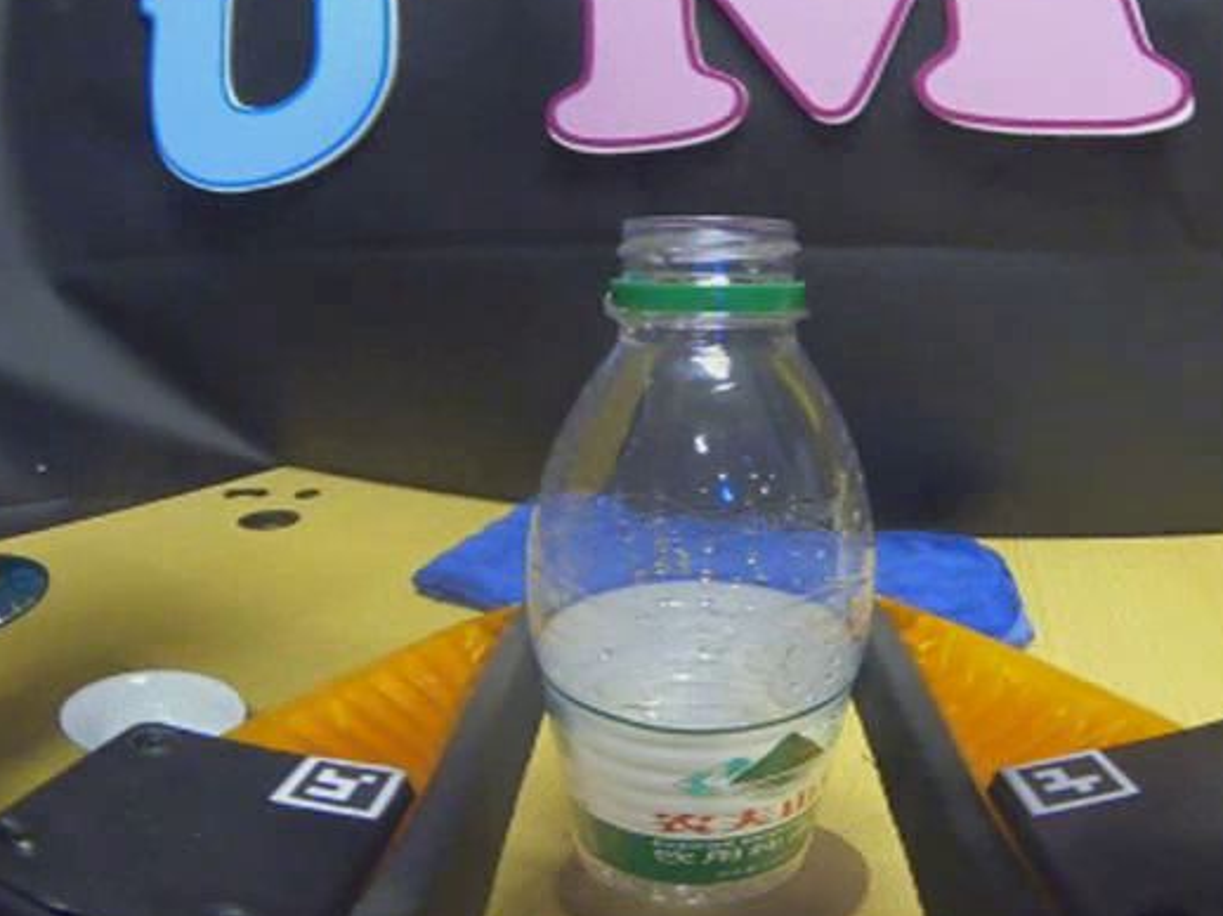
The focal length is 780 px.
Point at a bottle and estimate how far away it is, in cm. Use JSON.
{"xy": [700, 584], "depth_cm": 11.5}
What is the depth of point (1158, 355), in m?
0.491
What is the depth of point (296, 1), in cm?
54.2
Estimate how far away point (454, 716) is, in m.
0.105
